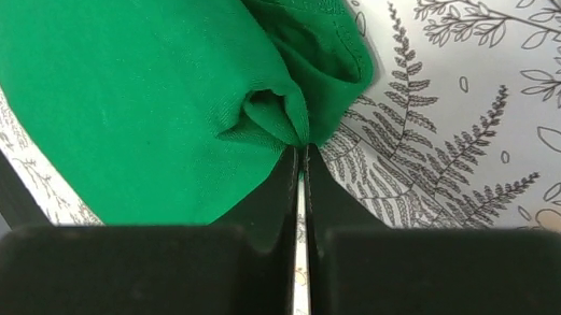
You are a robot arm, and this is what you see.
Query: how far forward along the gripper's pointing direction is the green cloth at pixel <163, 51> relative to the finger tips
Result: 0.052 m
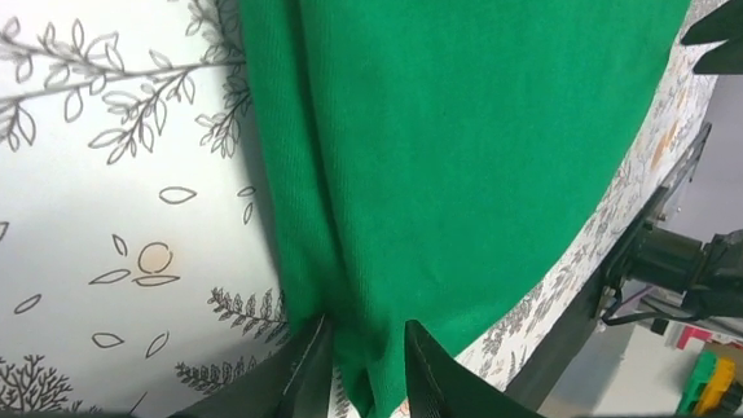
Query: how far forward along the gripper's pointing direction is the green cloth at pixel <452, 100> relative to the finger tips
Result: 0.047 m
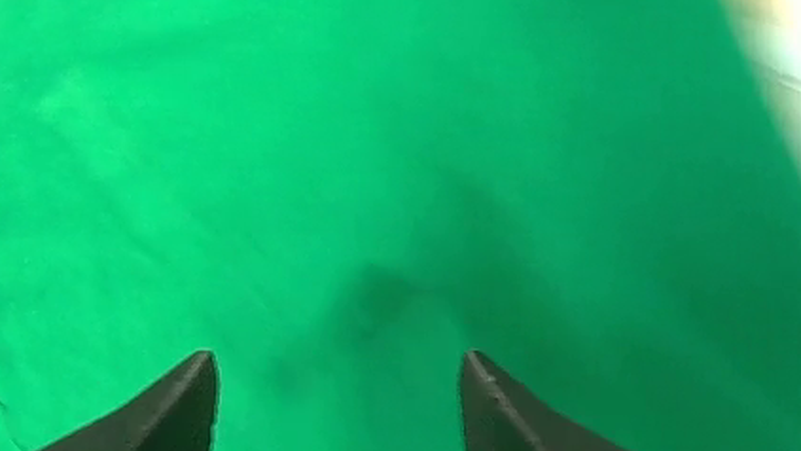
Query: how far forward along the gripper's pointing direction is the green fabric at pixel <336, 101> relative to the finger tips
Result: 0.112 m
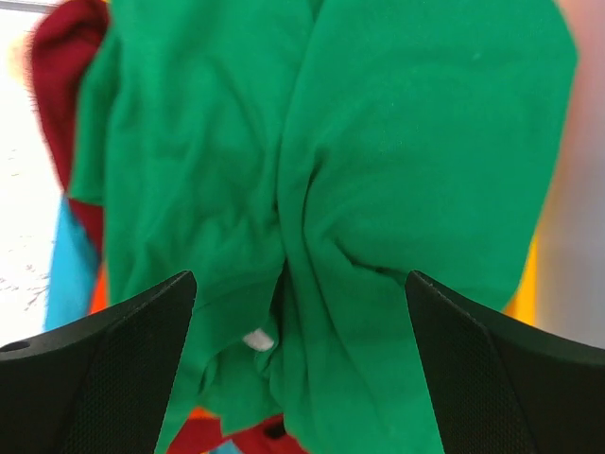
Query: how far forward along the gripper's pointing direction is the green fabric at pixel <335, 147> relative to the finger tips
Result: 0.045 m
